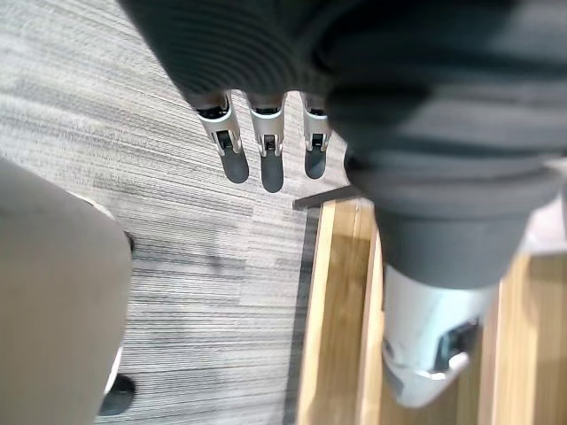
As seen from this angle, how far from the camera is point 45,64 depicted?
45.2cm

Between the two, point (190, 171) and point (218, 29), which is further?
point (190, 171)

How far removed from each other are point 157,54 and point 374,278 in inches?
15.74

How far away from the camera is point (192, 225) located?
0.550 meters

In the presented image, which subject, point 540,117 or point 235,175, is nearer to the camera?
point 540,117

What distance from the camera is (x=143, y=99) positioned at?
51.7 centimetres

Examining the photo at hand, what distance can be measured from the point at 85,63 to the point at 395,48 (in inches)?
24.81

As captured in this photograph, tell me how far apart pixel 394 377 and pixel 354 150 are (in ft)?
0.243

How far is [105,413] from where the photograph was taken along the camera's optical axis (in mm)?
460

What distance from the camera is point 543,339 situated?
0.257 metres

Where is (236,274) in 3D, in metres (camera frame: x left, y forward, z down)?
(0.122, 0.588, 0.120)

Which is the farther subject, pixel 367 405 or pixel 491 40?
pixel 367 405

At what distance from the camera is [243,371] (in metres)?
0.585

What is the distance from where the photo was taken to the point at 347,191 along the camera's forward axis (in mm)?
464

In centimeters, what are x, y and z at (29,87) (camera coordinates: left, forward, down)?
(43.7, 44.2, -22.0)

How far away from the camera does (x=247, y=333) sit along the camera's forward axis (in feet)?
1.948

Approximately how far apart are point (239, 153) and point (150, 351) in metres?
0.517

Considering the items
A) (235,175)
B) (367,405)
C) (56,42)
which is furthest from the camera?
(56,42)

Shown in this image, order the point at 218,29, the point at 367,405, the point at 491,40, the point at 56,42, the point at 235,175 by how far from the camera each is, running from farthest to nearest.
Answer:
the point at 56,42
the point at 367,405
the point at 235,175
the point at 218,29
the point at 491,40

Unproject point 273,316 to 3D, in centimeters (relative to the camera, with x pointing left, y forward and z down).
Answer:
(4.2, 62.2, 22.6)

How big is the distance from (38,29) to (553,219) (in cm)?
76.0

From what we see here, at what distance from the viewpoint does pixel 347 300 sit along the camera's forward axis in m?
0.582

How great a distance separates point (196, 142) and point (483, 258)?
1.903ft
